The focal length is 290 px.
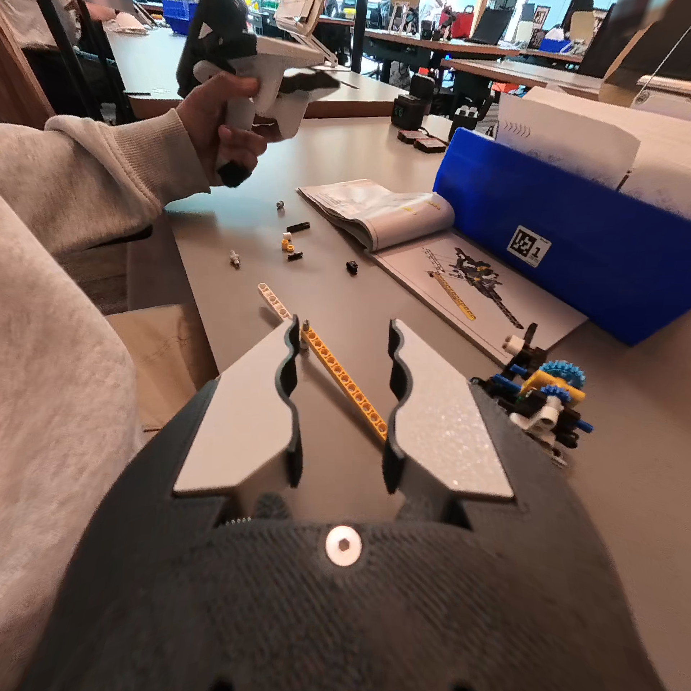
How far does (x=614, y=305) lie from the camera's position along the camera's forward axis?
26.0cm

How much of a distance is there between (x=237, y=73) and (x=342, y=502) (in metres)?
0.394

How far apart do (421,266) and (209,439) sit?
289 millimetres

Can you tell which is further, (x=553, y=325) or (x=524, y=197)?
(x=524, y=197)

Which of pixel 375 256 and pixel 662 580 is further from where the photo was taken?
pixel 375 256

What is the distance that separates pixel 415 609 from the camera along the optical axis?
0.043 m

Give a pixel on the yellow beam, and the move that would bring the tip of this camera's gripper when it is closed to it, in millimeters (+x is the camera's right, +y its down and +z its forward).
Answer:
(344, 381), offset (-1, 39, 47)

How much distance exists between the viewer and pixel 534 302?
28.9cm

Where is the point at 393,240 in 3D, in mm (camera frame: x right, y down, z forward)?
(54, -117, 323)

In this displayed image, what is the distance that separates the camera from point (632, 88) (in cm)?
34.3

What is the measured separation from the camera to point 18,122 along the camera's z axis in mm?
1222

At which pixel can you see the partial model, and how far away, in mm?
[538, 400], 151 mm

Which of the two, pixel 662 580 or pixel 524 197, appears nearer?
pixel 662 580

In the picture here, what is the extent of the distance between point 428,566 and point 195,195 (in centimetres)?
45.8

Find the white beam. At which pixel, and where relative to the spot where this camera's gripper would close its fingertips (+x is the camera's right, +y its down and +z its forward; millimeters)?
[275, 301], offset (-60, -23, 93)

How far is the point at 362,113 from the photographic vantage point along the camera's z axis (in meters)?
0.753

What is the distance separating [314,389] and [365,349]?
0.181 ft

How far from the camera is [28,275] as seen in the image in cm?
13.5

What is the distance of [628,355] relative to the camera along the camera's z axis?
10.04 inches

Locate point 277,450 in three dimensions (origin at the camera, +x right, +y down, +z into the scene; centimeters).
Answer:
(-1.6, 2.5, 7.0)
